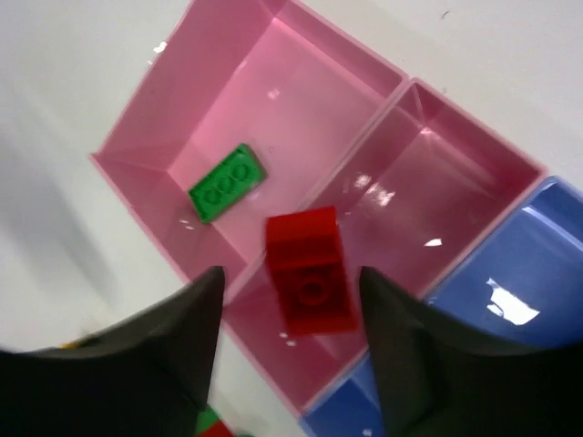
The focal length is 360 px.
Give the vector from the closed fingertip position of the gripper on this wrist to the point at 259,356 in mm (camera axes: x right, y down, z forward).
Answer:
(-19, 52, 49)

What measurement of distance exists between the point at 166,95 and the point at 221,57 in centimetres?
5.1

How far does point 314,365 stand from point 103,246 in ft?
0.808

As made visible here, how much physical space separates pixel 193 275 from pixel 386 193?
5.32 inches

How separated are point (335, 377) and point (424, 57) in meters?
0.207

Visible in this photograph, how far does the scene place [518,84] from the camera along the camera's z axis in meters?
0.214

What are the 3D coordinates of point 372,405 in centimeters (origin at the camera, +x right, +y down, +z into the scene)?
(4.9, 12.0, 23.4)

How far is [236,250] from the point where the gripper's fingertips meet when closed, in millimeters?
143

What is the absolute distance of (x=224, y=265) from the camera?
0.842ft

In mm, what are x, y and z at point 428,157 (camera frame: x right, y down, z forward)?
(84, -42, 229)

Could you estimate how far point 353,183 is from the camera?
0.214m

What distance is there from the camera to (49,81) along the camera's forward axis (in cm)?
39.4

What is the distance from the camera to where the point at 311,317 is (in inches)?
5.70

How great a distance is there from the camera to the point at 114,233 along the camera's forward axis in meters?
0.343

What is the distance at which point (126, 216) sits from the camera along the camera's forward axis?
1.109 ft

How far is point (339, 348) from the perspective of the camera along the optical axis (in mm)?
246

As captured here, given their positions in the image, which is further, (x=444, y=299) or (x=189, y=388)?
(x=444, y=299)

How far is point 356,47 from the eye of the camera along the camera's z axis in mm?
186

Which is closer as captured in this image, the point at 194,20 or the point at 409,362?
the point at 409,362

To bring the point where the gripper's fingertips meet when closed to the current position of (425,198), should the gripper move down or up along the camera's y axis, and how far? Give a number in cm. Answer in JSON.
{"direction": "up", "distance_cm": 3.7}

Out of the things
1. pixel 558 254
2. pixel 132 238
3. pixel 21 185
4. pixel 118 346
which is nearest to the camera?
pixel 118 346

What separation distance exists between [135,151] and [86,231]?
0.136 meters

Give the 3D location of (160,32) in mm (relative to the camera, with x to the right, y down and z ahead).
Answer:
(-128, -178, 331)

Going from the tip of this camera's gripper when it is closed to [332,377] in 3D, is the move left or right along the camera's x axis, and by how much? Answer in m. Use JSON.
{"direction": "right", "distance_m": 0.020}

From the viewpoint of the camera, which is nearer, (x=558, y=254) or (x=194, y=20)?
(x=558, y=254)

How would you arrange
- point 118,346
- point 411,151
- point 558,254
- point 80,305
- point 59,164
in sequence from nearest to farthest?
point 118,346, point 558,254, point 411,151, point 80,305, point 59,164

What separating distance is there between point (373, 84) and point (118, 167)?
7.59 inches
